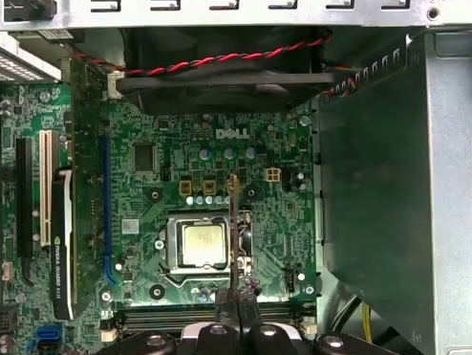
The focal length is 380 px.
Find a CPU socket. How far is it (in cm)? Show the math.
Pixel: (192, 243)
Endpoints: (193, 211), (193, 274)
Span in the image = 274 - 211 = 63 px
Physical span: about 4.8 cm
Distance from the camera = focal length * physical span / span in the image = 380 * 4.8 / 63 = 29.0 cm
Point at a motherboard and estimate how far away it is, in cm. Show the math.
Pixel: (116, 210)
Endpoints: (2, 217), (314, 217)
Span in the image = 314 - 2 = 312 px
Physical span: about 24.4 cm
Distance from the camera = focal length * physical span / span in the image = 380 * 24.4 / 312 = 29.7 cm
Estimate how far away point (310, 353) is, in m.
0.098
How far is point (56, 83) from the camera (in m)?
0.296
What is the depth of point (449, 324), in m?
0.156
